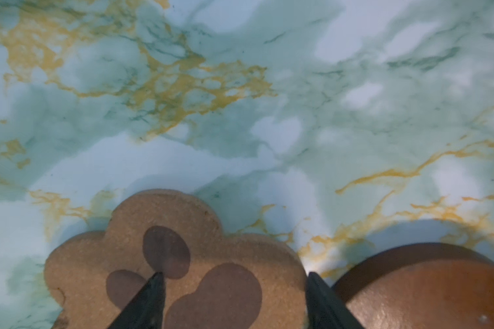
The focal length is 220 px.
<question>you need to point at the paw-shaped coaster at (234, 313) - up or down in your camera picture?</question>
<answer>In the wrist camera frame, the gripper points at the paw-shaped coaster at (234, 313) by going down.</answer>
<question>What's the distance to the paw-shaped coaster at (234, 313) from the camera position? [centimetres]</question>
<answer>The z-distance from the camera to the paw-shaped coaster at (234, 313) is 10.2 centimetres.</answer>
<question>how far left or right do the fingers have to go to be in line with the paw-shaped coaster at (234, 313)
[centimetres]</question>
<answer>Laterally, the paw-shaped coaster at (234, 313) lies away from the gripper tips by 0.1 centimetres right.</answer>
